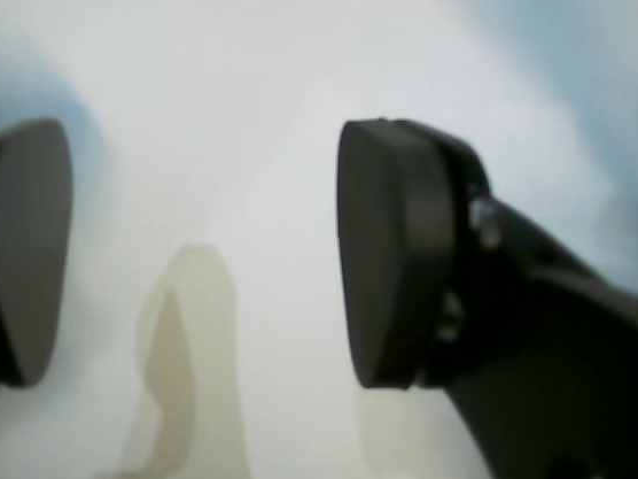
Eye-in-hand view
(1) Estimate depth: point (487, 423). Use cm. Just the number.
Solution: 8.8
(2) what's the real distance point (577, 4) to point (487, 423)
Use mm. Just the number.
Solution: 166
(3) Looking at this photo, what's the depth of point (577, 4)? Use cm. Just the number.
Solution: 20.8
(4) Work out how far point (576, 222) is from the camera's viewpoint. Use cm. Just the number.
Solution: 20.3
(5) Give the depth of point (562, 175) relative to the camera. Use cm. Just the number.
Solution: 20.4
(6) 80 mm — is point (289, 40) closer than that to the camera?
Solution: No.
